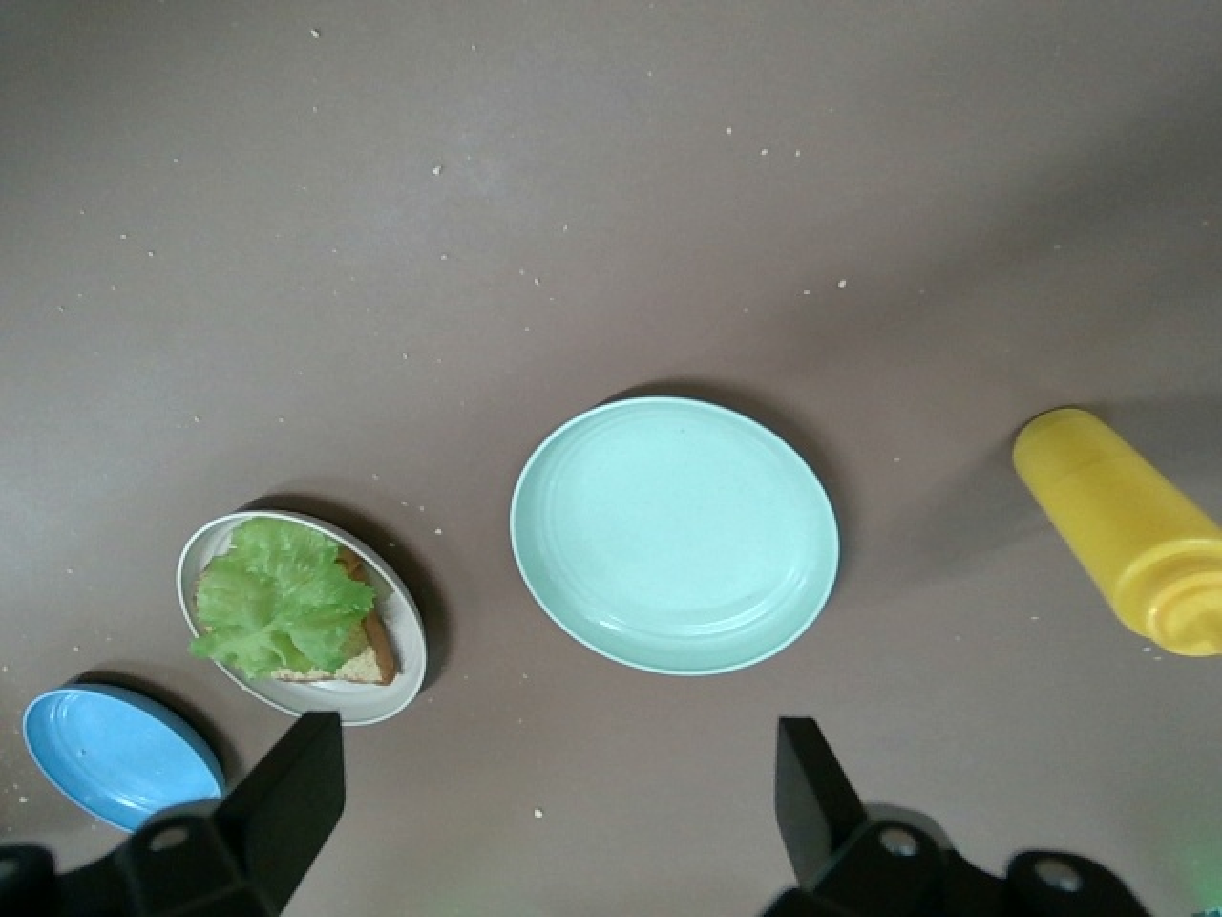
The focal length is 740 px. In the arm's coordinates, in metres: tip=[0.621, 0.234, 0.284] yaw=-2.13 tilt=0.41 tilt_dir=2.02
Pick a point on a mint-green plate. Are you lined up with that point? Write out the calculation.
Mint-green plate: at (673, 530)
Going straight down, the gripper lands at: (703, 348)
Offset right in the image ≈ -0.014 m
Offset up in the image ≈ -0.119 m
Image right, in the arm's axes = (cos(yaw), sin(yaw)) = (cos(-2.13), sin(-2.13)) = (-0.531, -0.848)
Image up, in the arm's axes = (-sin(yaw), cos(yaw)) = (0.848, -0.531)
Move = offset right × image right + offset up × image up = -0.014 × (-0.531, -0.848) + (-0.119) × (0.848, -0.531) = (-0.093, 0.075) m
Goal = tip + move = (0.621, 0.234) + (-0.093, 0.075) = (0.528, 0.309) m
Length of the move = √((-0.093)² + 0.075²) = 0.119 m
Lined up (within 0.02 m)? 0.119 ≥ 0.02, so no
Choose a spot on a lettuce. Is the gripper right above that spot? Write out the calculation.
Lettuce: at (277, 606)
Going straight down, the gripper lands at: (703, 348)
Offset right in the image ≈ -0.301 m
Offset up in the image ≈ -0.204 m
Image right, in the arm's axes = (cos(yaw), sin(yaw)) = (cos(-2.13), sin(-2.13)) = (-0.531, -0.848)
Image up, in the arm's axes = (-sin(yaw), cos(yaw)) = (0.848, -0.531)
Move = offset right × image right + offset up × image up = -0.301 × (-0.531, -0.848) + (-0.204) × (0.848, -0.531) = (-0.013, 0.364) m
Goal = tip + move = (0.621, 0.234) + (-0.013, 0.364) = (0.608, 0.598) m
Length of the move = √((-0.013)² + 0.364²) = 0.364 m
Lined up (within 0.02 m)? 0.364 ≥ 0.02, so no
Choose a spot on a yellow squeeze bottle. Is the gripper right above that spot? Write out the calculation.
Yellow squeeze bottle: at (1138, 535)
Going straight down, the gripper lands at: (703, 348)
Offset right in the image ≈ 0.185 m
Offset up in the image ≈ -0.029 m
Image right, in the arm's axes = (cos(yaw), sin(yaw)) = (cos(-2.13), sin(-2.13)) = (-0.531, -0.848)
Image up, in the arm's axes = (-sin(yaw), cos(yaw)) = (0.848, -0.531)
Move = offset right × image right + offset up × image up = 0.185 × (-0.531, -0.848) + (-0.029) × (0.848, -0.531) = (-0.123, -0.141) m
Goal = tip + move = (0.621, 0.234) + (-0.123, -0.141) = (0.498, 0.093) m
Length of the move = √((-0.123)² + (-0.141)²) = 0.187 m
Lined up (within 0.02 m)? 0.187 ≥ 0.02, so no
